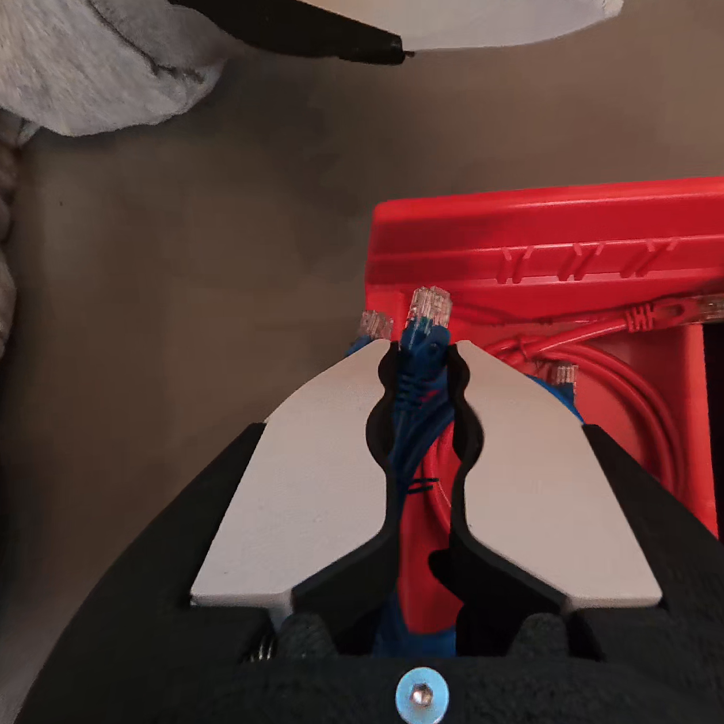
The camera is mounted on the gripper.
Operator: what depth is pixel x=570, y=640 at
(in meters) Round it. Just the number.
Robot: 0.06
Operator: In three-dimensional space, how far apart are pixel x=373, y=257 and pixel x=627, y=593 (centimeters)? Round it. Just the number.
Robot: 13
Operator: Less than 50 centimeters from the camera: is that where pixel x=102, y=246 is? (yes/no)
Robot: yes
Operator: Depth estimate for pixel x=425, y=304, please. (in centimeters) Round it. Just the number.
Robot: 14
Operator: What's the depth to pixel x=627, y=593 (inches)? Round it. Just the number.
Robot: 2
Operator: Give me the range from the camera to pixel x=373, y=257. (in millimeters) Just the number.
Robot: 160
